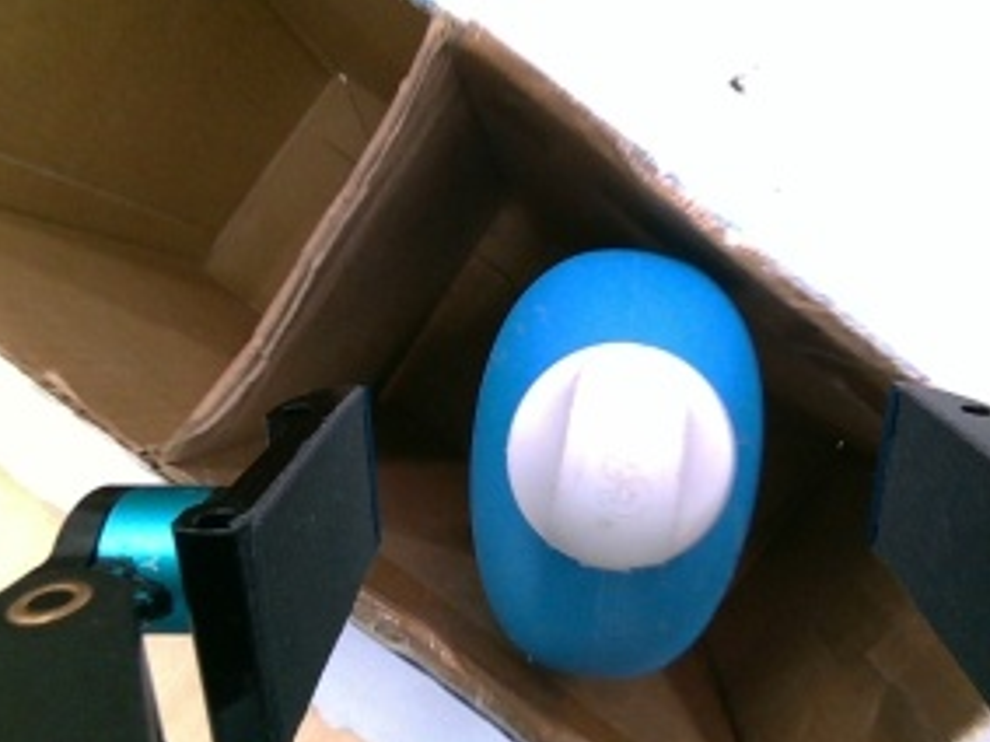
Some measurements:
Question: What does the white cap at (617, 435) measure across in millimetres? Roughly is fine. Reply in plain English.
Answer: About 32 mm.

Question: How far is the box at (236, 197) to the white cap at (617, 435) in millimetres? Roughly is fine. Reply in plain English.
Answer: Around 249 mm, point to point.

